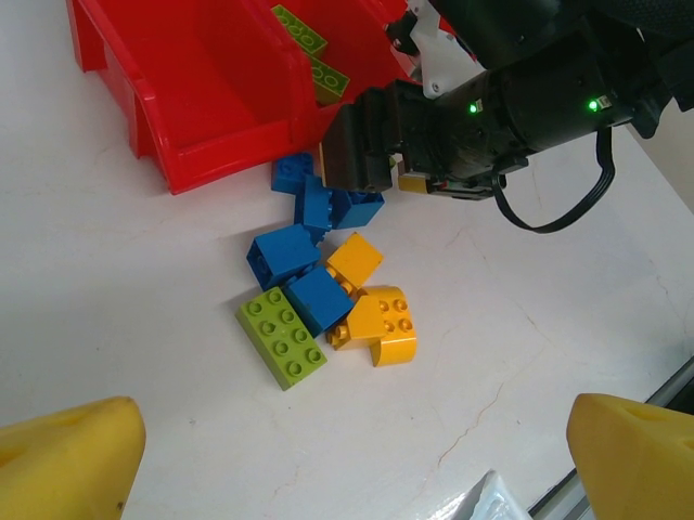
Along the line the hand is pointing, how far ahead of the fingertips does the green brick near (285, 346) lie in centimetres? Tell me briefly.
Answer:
The green brick near (285, 346): 15.9 centimeters.
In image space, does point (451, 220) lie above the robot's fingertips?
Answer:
Yes.
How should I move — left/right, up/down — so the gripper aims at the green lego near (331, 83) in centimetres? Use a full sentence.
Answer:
2.0 centimeters to the left and 4.7 centimeters up should do it.
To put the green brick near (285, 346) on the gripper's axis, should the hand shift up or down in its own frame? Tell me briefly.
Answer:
Shift down.
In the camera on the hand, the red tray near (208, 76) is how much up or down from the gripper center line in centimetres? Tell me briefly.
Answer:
Target offset 5.6 centimeters up.
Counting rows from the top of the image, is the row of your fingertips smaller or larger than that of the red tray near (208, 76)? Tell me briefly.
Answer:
The row number is larger for the fingertips.
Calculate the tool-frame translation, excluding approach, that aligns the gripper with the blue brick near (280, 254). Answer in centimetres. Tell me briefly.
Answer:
It's 5.0 centimeters to the left and 5.4 centimeters down.
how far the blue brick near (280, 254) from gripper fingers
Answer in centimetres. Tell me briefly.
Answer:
approx 21.4 centimeters
